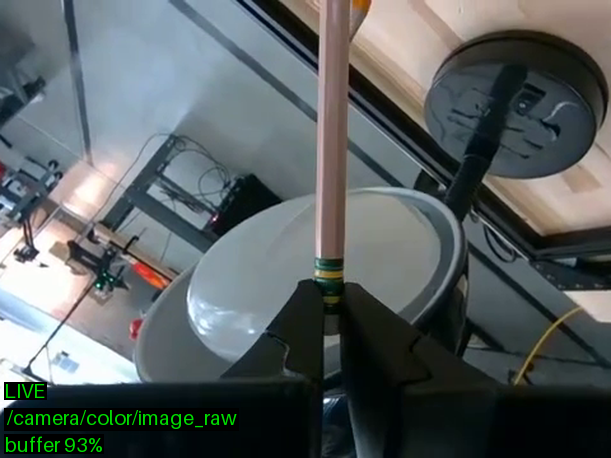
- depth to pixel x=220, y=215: 2714 millimeters
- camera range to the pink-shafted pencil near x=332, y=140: 95 millimeters
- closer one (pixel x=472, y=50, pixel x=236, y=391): pixel x=236, y=391
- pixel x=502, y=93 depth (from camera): 290 millimeters
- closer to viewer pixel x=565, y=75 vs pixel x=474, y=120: pixel x=565, y=75
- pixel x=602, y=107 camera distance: 281 millimeters
